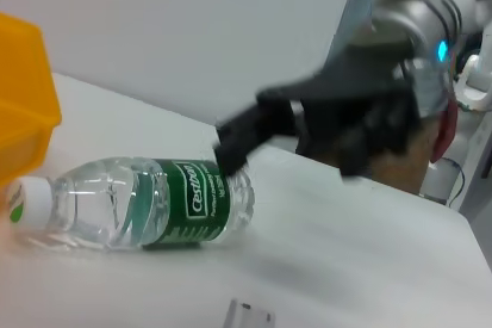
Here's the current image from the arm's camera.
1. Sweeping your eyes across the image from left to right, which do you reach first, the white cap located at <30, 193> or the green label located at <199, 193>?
the white cap
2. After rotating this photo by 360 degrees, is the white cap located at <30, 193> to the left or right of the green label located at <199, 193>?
left
